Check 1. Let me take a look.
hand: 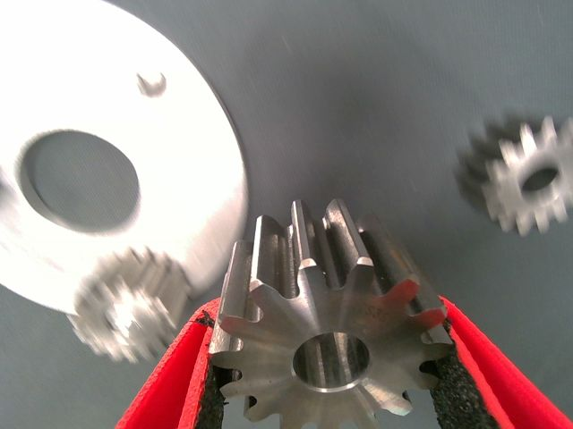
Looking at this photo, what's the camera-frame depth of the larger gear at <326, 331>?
6.8 centimeters.
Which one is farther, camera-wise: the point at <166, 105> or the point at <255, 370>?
The point at <166, 105>.
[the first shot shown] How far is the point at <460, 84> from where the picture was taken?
14.3 centimeters.
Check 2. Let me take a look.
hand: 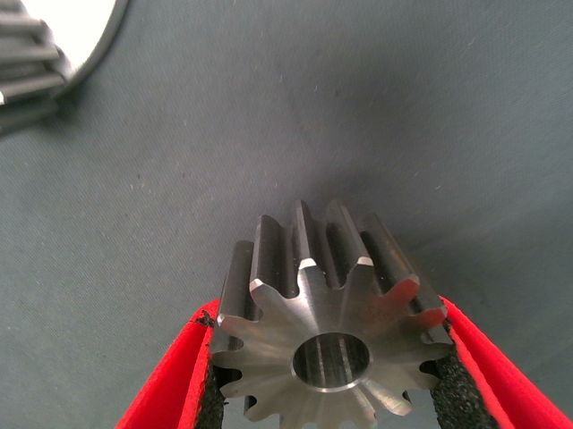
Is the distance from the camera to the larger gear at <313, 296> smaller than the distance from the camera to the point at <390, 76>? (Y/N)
Y.
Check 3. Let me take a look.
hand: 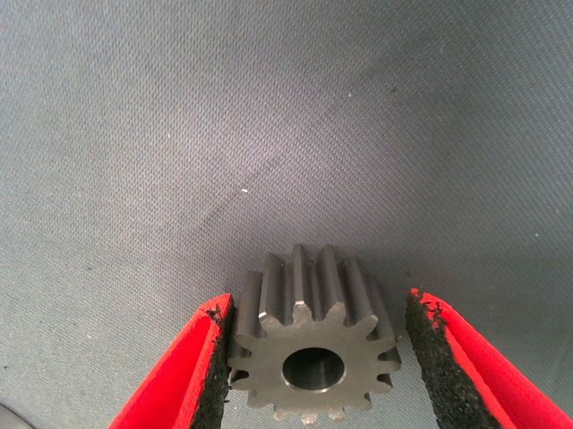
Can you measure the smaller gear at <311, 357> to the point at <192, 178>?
5.7 centimeters.
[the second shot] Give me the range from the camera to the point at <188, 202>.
13.2 centimeters.
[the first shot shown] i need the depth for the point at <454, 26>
13.5 centimeters.
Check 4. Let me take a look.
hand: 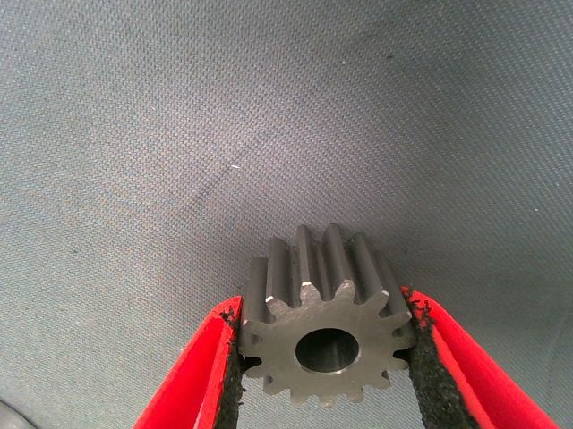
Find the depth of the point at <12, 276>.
10.0 centimeters.
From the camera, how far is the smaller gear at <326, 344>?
8.6 centimeters.
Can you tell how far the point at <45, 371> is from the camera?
11.6 centimeters.
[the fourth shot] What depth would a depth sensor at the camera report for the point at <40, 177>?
8.9 centimeters.
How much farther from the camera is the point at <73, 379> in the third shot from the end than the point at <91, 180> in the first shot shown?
3.5 centimeters.
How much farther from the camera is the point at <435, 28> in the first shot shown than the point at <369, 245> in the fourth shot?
4.3 centimeters.
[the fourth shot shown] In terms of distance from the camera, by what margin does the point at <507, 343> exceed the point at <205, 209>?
2.4 centimeters.
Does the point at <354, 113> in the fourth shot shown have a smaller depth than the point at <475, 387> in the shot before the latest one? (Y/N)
N.
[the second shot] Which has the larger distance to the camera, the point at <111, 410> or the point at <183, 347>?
The point at <111, 410>.
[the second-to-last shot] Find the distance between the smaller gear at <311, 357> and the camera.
8.9 centimeters.
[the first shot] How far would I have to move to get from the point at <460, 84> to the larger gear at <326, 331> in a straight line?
12.4 centimeters.
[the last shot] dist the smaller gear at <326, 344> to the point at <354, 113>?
5.8 centimeters.
